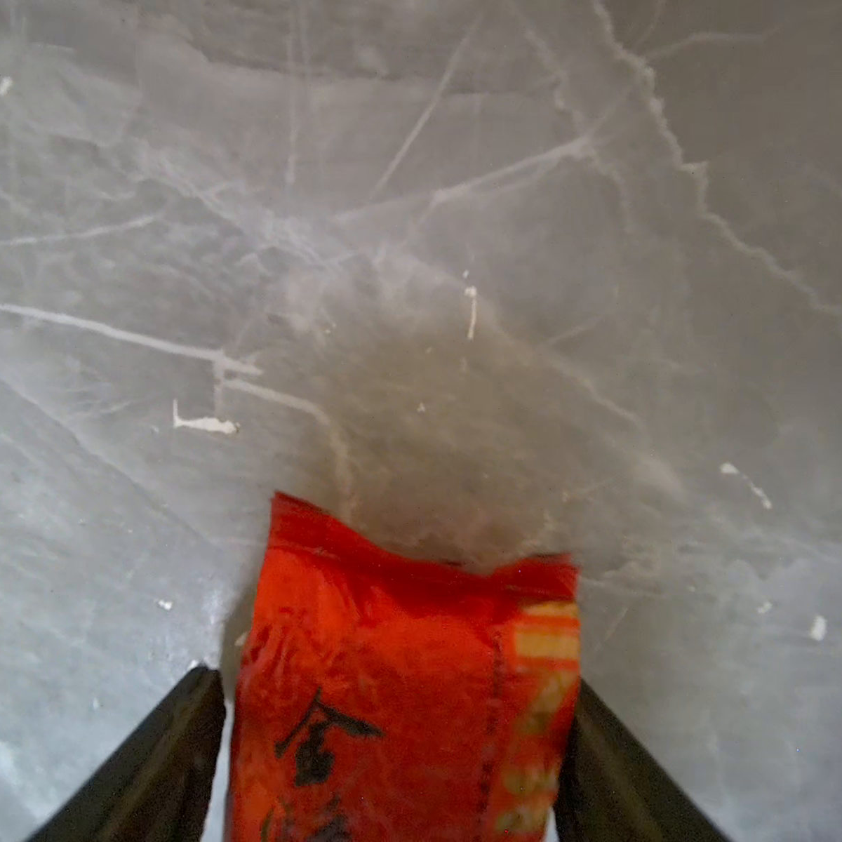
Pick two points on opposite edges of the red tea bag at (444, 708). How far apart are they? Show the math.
Physical size ≈ 5.4 cm
Endpoints: (241, 664), (569, 735)
Size in pixels = sqrt((569 - 241)^2 + (735 - 664)^2) = 336 px
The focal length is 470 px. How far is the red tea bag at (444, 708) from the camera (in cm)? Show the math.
Depth = focal length * physical size / size in pixels = 470 * 5.4 / 336 = 7.6 cm
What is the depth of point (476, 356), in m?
0.091
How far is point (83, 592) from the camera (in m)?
0.101
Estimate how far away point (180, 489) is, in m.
0.097
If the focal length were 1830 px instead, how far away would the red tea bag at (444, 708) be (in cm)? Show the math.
Depth = focal length * physical size / size in pixels = 1830 * 5.4 / 336 = 29.4 cm
